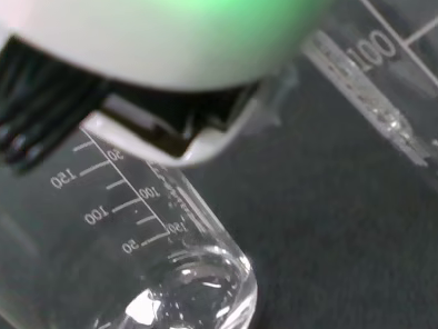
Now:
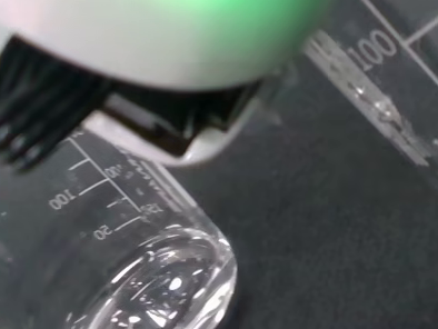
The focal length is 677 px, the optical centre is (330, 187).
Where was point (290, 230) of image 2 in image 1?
[307, 255]
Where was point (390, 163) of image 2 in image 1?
[402, 199]
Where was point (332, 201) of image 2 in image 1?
[348, 230]
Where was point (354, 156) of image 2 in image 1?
[367, 188]
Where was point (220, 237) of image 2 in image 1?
[242, 257]
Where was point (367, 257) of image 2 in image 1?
[382, 286]
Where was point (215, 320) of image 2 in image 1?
out of view
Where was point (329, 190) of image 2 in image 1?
[344, 219]
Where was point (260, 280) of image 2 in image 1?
[280, 300]
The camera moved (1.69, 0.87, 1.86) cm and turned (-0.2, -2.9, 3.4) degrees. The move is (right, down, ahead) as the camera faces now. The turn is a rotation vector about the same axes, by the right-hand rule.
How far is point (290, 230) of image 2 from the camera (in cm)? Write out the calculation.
In image 1: (307, 255)
Lens distortion: small
Corrected for the turn = (307, 255) rotated by (0.2, 2.9, -3.4) degrees = (345, 253)
Disparity in x = 345 - 290 = 55 px
Pixels from centre = 345 - 330 = 15 px
Depth = (focal length * move right - pixels from centre * move ahead) / disparity = (677 * 1.69 - 15 * 1.86) / 55 = (1144.13 - 27.9) / 55 = 1116.23 / 55 = 20.3 cm
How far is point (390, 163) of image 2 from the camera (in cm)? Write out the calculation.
In image 1: (402, 199)
Lens distortion: small
Corrected for the turn = (402, 199) rotated by (0.2, 2.9, -3.4) degrees = (437, 191)
Disparity in x = 437 - 390 = 47 px
Pixels from centre = 437 - 330 = 107 px
Depth = (focal length * move right - pixels from centre * move ahead) / disparity = (677 * 1.69 - 107 * 1.86) / 47 = (1144.13 - 199.02) / 47 = 945.11 / 47 = 20.1 cm
